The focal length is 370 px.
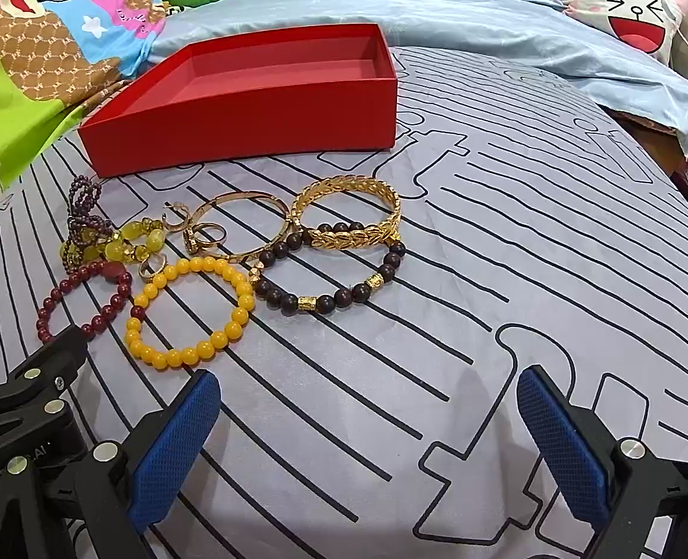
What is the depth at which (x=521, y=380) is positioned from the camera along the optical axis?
108 millimetres

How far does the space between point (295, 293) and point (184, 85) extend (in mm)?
363

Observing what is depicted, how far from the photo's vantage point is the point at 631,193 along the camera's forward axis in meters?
0.20

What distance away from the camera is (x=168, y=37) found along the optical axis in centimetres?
50.6

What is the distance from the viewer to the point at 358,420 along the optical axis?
12.5 centimetres

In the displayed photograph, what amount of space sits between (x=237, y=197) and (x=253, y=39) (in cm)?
28.5

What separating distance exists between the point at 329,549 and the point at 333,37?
46.3 cm

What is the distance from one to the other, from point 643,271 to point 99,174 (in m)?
0.39

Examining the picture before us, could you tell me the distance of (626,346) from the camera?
0.13m

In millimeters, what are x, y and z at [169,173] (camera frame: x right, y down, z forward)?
(-129, -76, 240)

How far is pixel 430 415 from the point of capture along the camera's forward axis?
124mm

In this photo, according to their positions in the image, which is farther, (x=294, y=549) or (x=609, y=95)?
(x=609, y=95)

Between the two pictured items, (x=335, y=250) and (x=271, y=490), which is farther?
(x=335, y=250)

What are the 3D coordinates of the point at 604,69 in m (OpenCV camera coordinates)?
(0.451, -0.371, 0.447)

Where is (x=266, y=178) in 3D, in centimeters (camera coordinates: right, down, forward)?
(-5.0, -6.5, 22.7)

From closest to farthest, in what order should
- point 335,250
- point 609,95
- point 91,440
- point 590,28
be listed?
point 91,440
point 335,250
point 609,95
point 590,28

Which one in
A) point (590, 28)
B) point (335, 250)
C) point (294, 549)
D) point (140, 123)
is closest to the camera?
point (294, 549)

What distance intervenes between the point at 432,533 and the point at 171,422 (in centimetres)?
8.6

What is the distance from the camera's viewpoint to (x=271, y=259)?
0.578 ft

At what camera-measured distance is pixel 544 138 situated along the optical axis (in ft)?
0.82

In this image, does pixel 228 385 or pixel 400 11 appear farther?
pixel 400 11

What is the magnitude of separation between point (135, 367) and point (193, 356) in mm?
32

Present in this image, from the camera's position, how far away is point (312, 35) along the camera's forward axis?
1.202 feet
